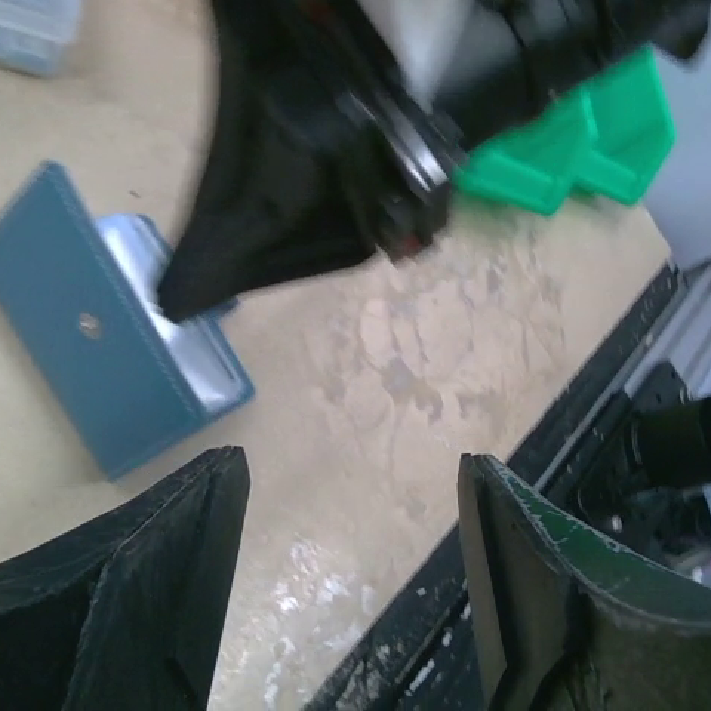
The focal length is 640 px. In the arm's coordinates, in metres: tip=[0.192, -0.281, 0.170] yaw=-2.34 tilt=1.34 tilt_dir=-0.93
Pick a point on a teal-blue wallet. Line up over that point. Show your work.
Teal-blue wallet: pixel (145, 376)
Going straight down, the gripper lands at: (151, 552)
Gap right in the picture ≈ -0.029 m
Gap up in the picture ≈ 0.050 m
Picture right, in the arm's axes = (cos(yaw), sin(yaw)) = (cos(-2.34), sin(-2.34)) = (-0.696, -0.718)
Picture up, in the arm's axes = (-sin(yaw), cos(yaw)) = (0.718, -0.696)
Move = gap right × picture right + gap up × picture up = -0.029 × (-0.696, -0.718) + 0.050 × (0.718, -0.696) = (0.056, -0.014) m
New position = tip + move = (0.192, -0.281) + (0.056, -0.014) = (0.248, -0.295) m
Distance to move = √(0.056² + (-0.014)²) = 0.058 m
Lined up to begin with (within 0.02 m)? 0.058 ≥ 0.02, so no
